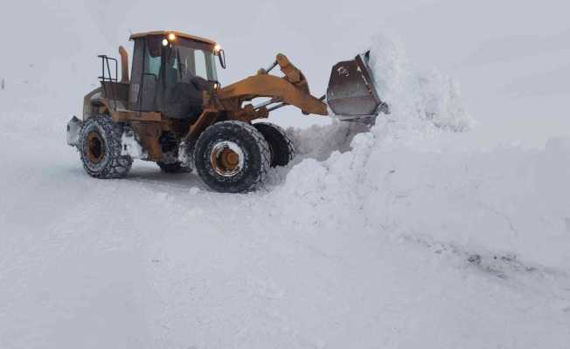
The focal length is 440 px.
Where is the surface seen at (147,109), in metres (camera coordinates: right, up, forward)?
(-2.01, 0.95, 6.36)

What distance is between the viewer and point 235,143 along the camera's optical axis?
544 centimetres

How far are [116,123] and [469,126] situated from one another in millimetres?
4997

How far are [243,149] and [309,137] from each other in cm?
148

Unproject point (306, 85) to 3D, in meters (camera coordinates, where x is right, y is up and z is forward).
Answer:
(0.28, 1.19, 5.77)

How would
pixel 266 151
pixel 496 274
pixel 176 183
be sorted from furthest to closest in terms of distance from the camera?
pixel 176 183 → pixel 266 151 → pixel 496 274

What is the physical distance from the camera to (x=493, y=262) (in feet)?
9.61

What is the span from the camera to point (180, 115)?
6293 millimetres

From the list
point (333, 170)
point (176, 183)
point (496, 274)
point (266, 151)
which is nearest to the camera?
point (496, 274)

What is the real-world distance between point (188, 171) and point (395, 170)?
489 centimetres

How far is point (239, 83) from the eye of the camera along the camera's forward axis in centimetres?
598

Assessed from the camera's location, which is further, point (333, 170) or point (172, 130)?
point (172, 130)

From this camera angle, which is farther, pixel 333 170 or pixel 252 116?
pixel 252 116

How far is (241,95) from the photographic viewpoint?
19.7 ft

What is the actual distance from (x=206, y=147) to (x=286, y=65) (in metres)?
1.49

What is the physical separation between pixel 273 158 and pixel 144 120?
198 cm

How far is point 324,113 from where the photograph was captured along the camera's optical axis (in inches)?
221

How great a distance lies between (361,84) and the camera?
4.95 meters

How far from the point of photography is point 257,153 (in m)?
5.29

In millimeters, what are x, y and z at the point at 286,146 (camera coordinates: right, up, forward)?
(18, 399, 6121)

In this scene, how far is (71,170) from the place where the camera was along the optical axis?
718 cm

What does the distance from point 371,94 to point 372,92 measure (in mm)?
21

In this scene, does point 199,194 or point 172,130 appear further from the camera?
point 172,130
